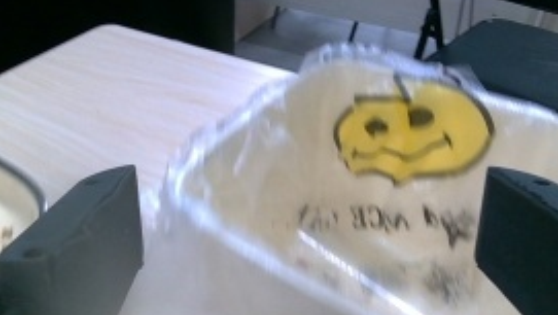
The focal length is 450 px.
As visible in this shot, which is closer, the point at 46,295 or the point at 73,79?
the point at 46,295

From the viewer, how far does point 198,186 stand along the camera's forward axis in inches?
8.36

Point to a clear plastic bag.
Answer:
(390, 184)

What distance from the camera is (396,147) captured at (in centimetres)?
28.7

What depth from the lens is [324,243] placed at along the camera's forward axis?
334 mm

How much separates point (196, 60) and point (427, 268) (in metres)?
0.413

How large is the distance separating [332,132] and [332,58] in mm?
51

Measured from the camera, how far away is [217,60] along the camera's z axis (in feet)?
1.963

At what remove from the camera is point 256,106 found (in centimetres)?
24.0

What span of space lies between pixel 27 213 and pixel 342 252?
8.20 inches

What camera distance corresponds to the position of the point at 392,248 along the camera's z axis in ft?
1.075

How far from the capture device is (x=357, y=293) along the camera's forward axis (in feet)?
1.009

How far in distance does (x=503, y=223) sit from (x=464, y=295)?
0.231 metres

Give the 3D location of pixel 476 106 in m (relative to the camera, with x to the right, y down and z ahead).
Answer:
(0.108, -0.028, 0.248)

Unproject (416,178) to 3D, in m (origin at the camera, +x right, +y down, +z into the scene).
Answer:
(0.090, 0.013, 0.293)

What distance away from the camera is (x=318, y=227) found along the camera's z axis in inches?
13.35

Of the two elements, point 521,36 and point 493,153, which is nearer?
point 493,153

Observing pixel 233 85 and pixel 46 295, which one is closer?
pixel 46 295
